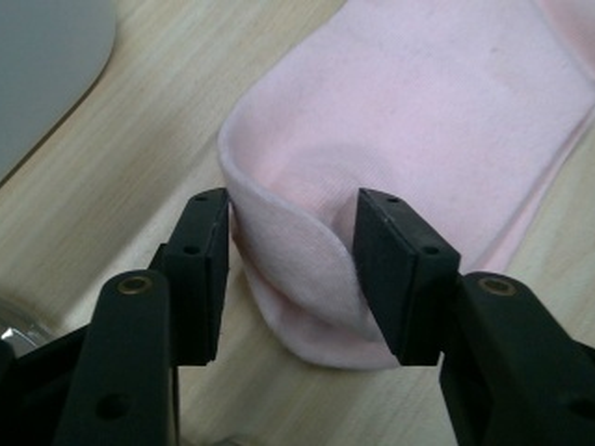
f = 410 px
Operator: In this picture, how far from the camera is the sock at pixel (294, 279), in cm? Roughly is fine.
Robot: 10cm
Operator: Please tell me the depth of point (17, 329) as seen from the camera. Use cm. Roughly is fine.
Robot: 10cm
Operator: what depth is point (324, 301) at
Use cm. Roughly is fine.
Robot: 10cm
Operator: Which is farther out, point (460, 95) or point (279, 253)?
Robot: Point (460, 95)
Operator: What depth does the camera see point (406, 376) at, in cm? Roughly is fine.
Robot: 12cm
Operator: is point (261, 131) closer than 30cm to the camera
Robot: Yes
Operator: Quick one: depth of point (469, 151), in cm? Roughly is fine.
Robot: 12cm
